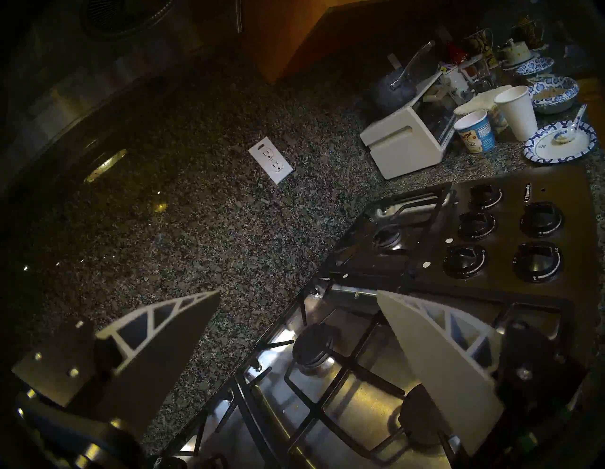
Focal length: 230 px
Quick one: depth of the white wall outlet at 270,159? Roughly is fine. 59 centimetres
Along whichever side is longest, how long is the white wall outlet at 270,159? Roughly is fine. 11 centimetres
